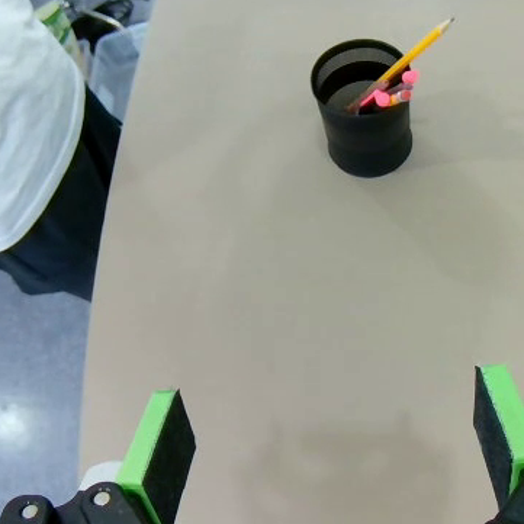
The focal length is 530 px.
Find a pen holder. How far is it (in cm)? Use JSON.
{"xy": [367, 142], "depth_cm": 43.7}
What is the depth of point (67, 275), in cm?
76.0
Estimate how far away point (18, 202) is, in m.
0.601
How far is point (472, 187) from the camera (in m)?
0.472
